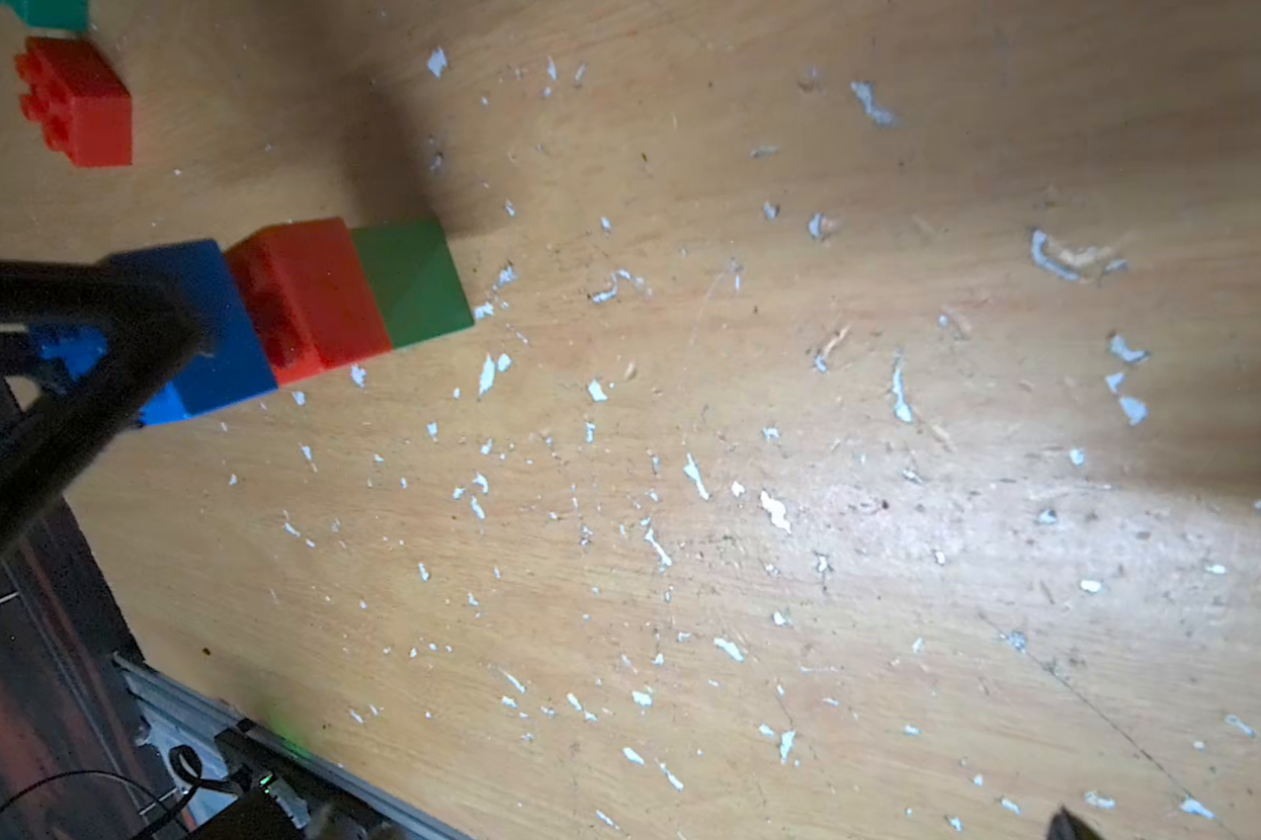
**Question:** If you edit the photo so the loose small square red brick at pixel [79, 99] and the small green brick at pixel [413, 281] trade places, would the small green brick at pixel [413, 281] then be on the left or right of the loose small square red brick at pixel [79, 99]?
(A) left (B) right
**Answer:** A

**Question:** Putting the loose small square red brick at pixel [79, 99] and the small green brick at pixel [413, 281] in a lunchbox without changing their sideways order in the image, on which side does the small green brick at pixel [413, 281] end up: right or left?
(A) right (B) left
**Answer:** A

